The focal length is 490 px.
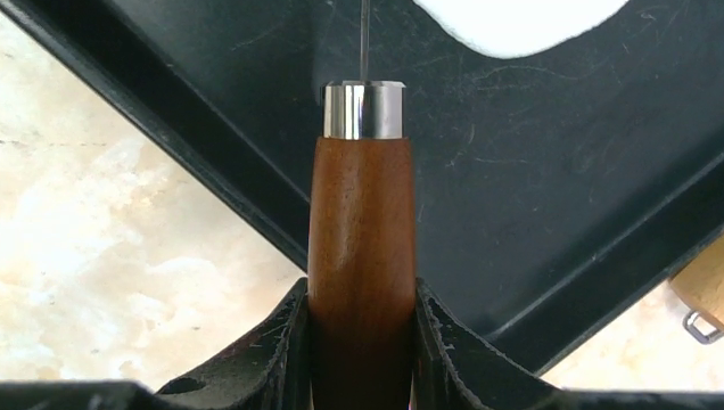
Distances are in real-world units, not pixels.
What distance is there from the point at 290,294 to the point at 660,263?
0.189m

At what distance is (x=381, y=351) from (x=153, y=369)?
5.40 inches

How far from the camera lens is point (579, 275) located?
0.790 ft

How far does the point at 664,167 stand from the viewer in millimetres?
228

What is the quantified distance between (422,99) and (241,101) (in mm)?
65

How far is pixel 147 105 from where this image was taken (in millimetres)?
142

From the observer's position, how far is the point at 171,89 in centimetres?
15.5

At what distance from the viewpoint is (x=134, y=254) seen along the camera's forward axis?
18.4cm

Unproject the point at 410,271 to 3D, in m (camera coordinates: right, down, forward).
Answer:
(0.012, 0.016, 0.117)

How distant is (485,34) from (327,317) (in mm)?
112

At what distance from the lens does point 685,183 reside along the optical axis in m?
0.235

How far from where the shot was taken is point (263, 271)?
0.658 feet

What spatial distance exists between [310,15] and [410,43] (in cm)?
3.6

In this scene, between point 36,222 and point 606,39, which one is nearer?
point 36,222

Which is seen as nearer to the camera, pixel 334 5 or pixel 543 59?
pixel 334 5

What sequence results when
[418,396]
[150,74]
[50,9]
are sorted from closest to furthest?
[418,396] → [50,9] → [150,74]

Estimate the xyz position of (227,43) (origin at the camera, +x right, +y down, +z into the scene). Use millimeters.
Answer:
(-43, -51, 160)

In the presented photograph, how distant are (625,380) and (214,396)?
0.313m

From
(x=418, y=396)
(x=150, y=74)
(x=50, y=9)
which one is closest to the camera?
(x=418, y=396)

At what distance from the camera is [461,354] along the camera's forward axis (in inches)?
3.42

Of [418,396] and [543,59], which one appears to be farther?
[543,59]

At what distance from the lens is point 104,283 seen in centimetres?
18.6

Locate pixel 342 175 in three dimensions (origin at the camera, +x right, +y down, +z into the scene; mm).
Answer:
(-4, -6, 111)
